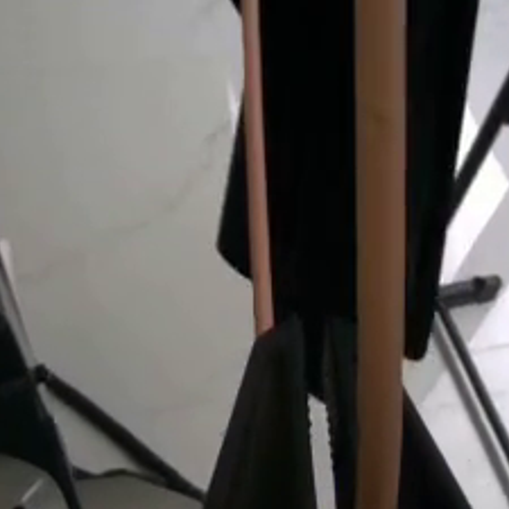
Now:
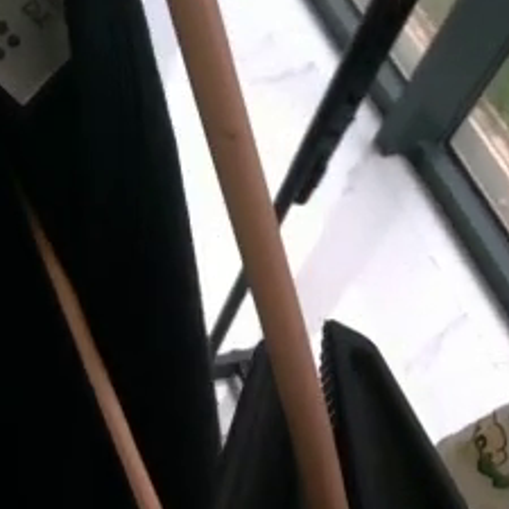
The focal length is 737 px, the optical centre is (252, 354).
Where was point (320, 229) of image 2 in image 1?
out of view
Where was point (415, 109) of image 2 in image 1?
out of view
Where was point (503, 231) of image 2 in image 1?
out of view
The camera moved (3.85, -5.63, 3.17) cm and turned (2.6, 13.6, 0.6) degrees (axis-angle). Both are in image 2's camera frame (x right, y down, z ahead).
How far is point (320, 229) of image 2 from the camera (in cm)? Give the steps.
Match in image 1: out of view, so can't triangulate
Estimated depth ≈ 177.3 cm
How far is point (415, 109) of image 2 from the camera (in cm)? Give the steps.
Match in image 1: out of view, so can't triangulate
Estimated depth ≈ 179.7 cm
